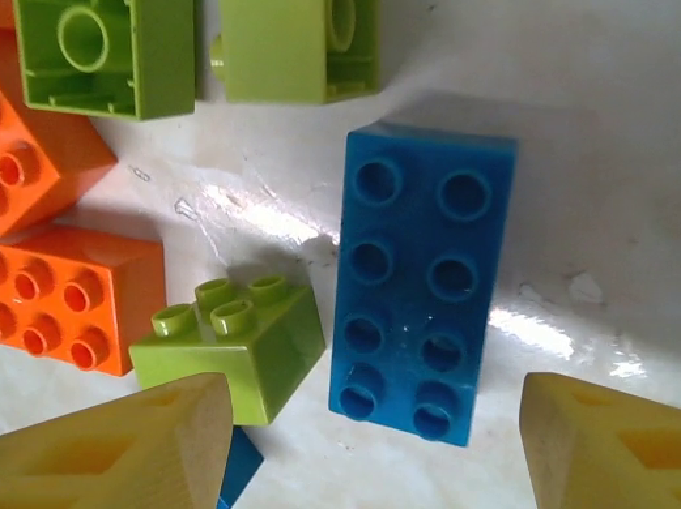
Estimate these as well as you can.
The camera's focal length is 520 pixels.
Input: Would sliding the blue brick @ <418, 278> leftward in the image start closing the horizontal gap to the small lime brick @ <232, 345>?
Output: yes
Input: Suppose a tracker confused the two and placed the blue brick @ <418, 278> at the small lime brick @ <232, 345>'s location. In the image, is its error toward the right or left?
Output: left
